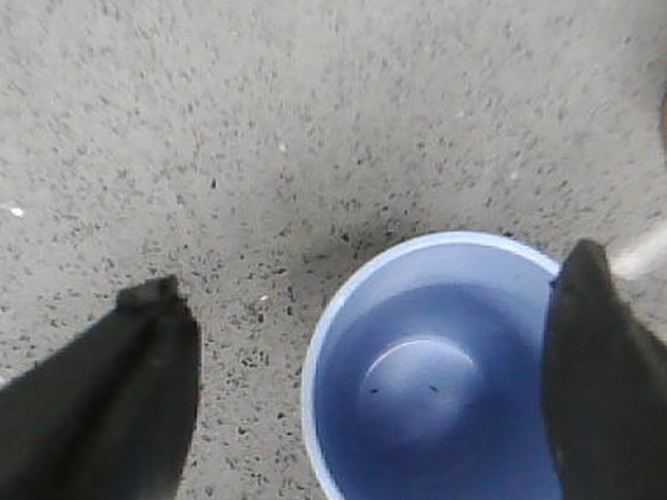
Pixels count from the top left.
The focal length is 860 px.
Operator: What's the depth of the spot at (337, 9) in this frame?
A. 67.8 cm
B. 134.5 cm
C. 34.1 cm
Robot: C
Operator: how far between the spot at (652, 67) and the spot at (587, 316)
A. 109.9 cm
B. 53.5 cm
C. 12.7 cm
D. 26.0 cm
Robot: D
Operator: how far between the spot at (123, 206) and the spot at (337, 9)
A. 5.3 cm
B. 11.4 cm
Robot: B
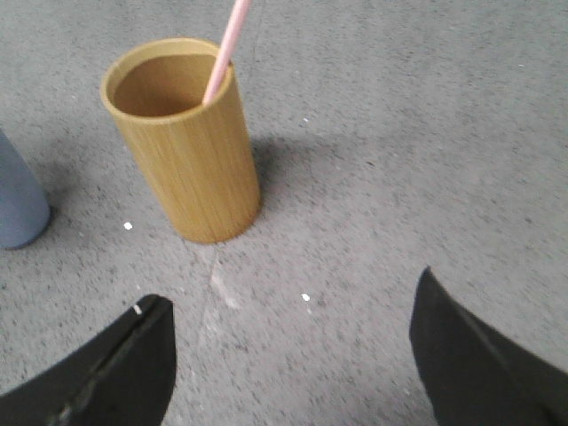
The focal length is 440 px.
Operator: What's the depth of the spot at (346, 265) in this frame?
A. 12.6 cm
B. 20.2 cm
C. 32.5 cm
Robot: C
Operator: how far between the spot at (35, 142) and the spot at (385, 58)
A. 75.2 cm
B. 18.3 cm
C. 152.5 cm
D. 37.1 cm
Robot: D
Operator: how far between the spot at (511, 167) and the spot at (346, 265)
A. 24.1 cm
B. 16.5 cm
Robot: B
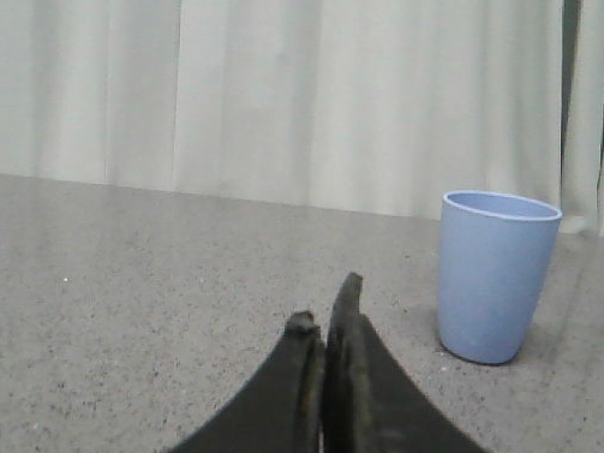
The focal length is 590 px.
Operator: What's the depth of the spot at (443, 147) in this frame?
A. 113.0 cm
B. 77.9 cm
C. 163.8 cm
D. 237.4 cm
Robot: B
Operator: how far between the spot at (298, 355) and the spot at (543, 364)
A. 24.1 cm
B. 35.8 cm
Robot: B
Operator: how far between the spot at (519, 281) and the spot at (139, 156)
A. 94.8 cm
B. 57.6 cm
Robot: B
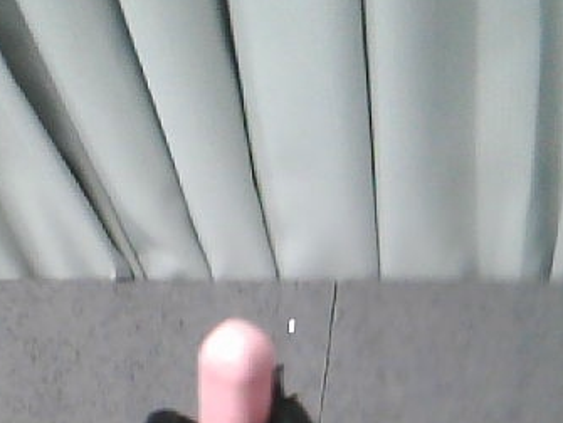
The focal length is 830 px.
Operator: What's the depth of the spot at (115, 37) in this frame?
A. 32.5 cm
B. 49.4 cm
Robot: B
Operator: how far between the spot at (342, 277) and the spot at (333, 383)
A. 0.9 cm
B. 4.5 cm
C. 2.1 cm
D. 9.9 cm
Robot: D
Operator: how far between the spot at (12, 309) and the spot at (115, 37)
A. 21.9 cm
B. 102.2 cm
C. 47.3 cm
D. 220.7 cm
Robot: A
